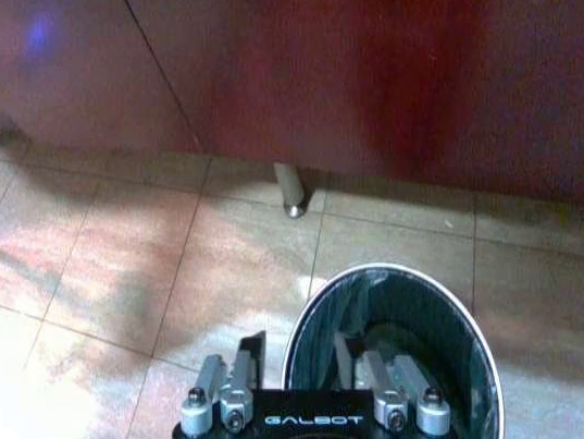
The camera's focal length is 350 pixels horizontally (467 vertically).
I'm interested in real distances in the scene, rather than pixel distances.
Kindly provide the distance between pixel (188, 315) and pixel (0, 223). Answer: about 64.4 centimetres
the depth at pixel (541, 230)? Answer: about 68.7 centimetres
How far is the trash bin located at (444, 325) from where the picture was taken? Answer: about 44.2 centimetres
